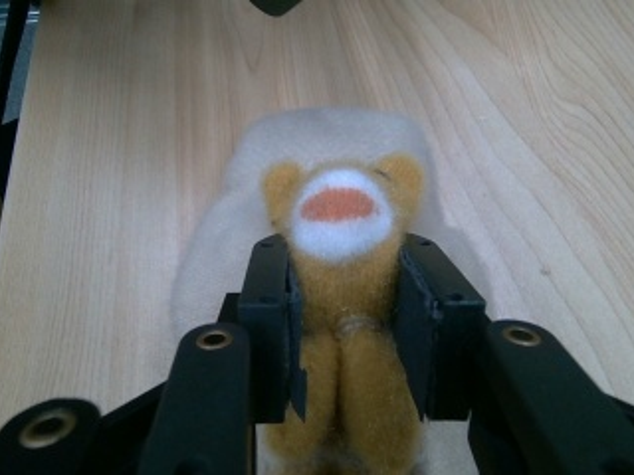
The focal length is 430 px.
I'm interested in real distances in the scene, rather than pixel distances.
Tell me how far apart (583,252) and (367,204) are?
0.412ft

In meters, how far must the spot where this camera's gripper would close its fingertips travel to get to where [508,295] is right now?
0.10

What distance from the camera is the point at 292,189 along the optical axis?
13.0cm

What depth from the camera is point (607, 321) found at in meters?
0.17

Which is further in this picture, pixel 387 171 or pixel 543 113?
pixel 543 113

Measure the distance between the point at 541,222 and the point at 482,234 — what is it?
0.088ft

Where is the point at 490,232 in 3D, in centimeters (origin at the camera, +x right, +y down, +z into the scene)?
(7.4, -0.2, 18.7)

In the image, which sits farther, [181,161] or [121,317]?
[181,161]

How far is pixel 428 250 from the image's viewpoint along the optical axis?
3.83 inches

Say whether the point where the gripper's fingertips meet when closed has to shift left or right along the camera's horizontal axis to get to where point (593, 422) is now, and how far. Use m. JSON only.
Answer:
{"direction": "right", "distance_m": 0.027}

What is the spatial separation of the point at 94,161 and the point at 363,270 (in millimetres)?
169

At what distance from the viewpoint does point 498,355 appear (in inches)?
2.52

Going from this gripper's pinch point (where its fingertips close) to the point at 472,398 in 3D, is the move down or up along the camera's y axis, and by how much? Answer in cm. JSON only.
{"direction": "down", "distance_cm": 2.1}

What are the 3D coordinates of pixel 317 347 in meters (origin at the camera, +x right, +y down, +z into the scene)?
(0.000, 0.025, 0.100)

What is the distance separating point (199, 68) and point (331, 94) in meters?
0.07

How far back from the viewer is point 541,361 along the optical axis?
0.205ft

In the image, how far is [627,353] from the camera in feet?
0.54

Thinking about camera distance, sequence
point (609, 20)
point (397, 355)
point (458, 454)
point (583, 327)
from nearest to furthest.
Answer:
point (397, 355)
point (458, 454)
point (583, 327)
point (609, 20)

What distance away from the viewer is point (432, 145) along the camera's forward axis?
0.21 meters

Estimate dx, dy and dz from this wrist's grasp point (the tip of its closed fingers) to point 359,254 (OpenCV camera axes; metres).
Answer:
(0.004, -0.003, -0.015)

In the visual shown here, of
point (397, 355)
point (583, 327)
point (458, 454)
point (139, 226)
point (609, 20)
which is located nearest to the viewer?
point (397, 355)

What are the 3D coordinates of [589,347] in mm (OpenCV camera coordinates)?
(104, 42, 166)

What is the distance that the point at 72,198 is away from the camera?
0.20 m

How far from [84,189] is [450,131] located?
17.8 centimetres

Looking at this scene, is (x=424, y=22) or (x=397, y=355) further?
(x=424, y=22)

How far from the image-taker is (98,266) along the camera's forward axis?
185mm

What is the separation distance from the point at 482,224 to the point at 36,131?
0.22 meters
